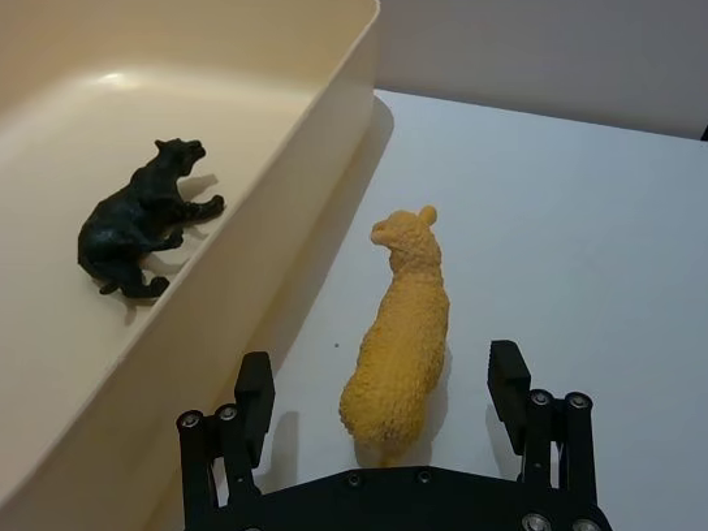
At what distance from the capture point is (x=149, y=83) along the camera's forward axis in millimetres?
385

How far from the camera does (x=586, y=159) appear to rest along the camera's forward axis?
1.053 ft

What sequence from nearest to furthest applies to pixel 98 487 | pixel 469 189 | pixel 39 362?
1. pixel 98 487
2. pixel 39 362
3. pixel 469 189

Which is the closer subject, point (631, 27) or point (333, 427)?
point (333, 427)

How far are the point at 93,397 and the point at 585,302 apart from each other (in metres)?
0.21

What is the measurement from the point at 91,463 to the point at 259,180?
3.89 inches

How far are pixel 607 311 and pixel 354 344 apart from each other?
12.4cm

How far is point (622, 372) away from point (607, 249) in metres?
0.08

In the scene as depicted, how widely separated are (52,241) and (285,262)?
5.55 inches

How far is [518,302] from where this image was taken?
0.810 ft

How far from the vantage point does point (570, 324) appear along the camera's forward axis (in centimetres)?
23.8

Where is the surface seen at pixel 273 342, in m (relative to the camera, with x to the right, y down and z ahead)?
(-0.036, 0.035, 0.232)

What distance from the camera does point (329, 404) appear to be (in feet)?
0.70

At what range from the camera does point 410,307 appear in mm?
175

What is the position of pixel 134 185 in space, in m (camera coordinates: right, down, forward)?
(-0.113, -0.041, 0.266)

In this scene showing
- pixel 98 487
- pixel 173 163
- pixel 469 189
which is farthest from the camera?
pixel 469 189

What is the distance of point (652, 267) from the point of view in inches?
10.40

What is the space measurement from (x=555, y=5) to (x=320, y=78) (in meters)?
0.16

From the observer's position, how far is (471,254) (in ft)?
0.88

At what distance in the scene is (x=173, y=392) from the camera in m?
0.16

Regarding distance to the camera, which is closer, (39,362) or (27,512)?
(27,512)

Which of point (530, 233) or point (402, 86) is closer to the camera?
point (530, 233)

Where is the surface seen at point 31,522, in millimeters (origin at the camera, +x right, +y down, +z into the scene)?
(-70, 56, 114)
